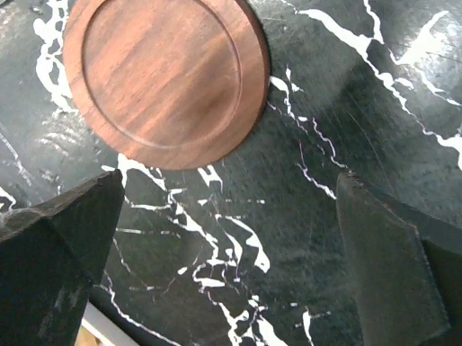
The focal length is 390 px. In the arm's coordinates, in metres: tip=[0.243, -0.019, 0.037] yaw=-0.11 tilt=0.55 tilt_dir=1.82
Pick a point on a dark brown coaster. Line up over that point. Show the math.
Dark brown coaster: pixel (166, 61)
Going straight down, the gripper lands at: (241, 151)
Error right in the picture ~ -0.031 m
Error up in the picture ~ 0.041 m
Picture right, in the arm's axes = (cos(yaw), sin(yaw)) = (cos(-0.11), sin(-0.11)) = (0.994, -0.110)
Picture up, in the arm's axes = (-sin(yaw), cos(yaw)) = (0.110, 0.994)
Move = error right * picture right + error up * picture up = -0.031 * (0.994, -0.110) + 0.041 * (0.110, 0.994) = (-0.026, 0.044) m
New position = tip + move = (0.243, -0.019) + (-0.026, 0.044) = (0.217, 0.025) m
Length of the move = sqrt((-0.026)**2 + 0.044**2) = 0.051 m
Lined up to begin with (within 0.02 m)? 0.051 >= 0.02, so no
